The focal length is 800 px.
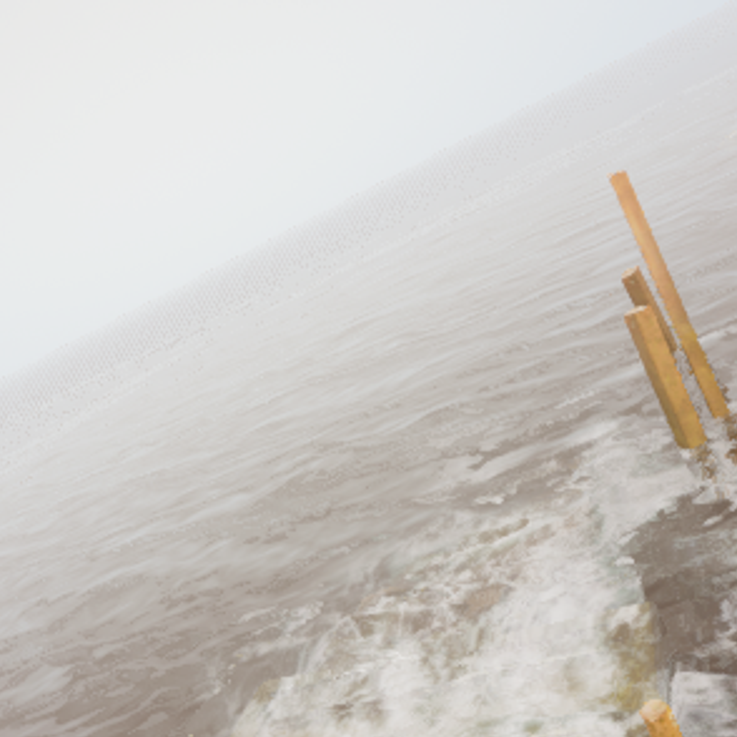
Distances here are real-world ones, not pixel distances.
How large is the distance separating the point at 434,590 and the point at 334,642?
7.18 ft

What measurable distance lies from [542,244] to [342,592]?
3463cm

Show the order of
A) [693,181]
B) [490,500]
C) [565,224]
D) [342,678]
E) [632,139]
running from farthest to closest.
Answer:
1. [632,139]
2. [565,224]
3. [693,181]
4. [490,500]
5. [342,678]

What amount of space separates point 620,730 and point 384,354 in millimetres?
31119

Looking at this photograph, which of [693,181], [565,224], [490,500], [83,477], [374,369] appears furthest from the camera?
[565,224]

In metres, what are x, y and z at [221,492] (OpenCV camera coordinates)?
(-5.89, 4.76, 31.48)

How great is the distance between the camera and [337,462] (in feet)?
92.9

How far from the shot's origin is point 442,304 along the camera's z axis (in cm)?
4654

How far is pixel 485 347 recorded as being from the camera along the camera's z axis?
33.5 m

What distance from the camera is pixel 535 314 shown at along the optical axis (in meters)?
34.6

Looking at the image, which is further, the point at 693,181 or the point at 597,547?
the point at 693,181

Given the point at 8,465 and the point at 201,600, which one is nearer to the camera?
the point at 201,600

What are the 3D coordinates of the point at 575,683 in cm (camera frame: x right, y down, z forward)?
(267, 416, 1173)

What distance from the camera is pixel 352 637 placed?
1588 centimetres

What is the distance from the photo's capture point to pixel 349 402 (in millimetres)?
35374

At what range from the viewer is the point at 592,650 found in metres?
12.2

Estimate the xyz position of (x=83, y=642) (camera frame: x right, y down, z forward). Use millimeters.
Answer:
(-8418, 7947, 23432)

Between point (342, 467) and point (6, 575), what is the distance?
18.0m

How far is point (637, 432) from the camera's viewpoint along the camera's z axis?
19980mm

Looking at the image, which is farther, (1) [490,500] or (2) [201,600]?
(2) [201,600]

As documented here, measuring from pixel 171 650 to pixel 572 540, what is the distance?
34.8ft

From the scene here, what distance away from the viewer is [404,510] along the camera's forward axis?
21.9 meters

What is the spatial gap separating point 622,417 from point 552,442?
5.92 feet
